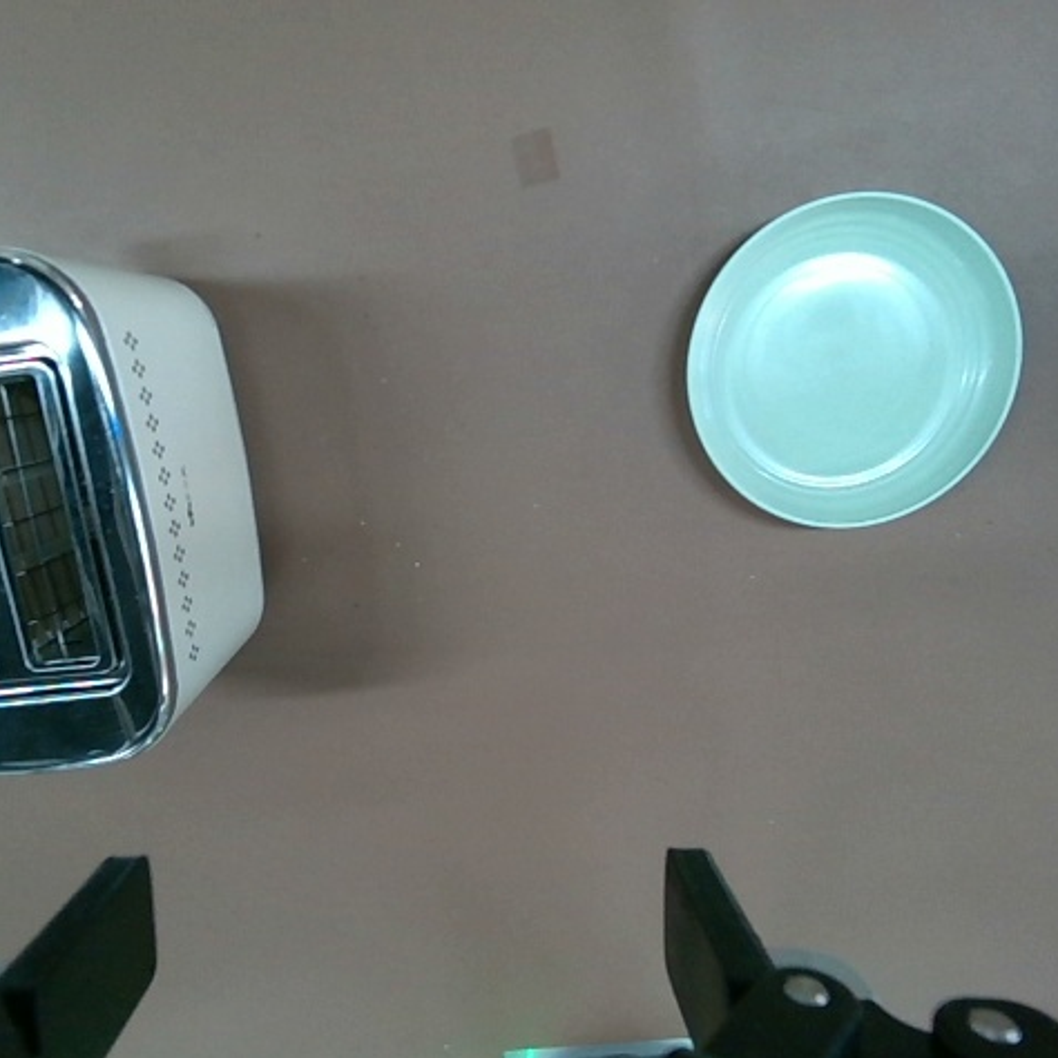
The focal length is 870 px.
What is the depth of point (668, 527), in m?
0.572
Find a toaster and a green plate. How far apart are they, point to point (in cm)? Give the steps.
Toaster: at (72, 380), depth ≈ 38.2 cm
Green plate: at (855, 344), depth ≈ 53.6 cm
Gap in the image plane ≈ 42.0 cm
Depth gap = 53.6 - 38.2 = 15.4 cm
Total distance = √(gap in the image plane² + depth gap²) = √(42.0² + 15.4²) = 44.7 cm
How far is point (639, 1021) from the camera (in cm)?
66.2
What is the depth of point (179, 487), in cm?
44.4
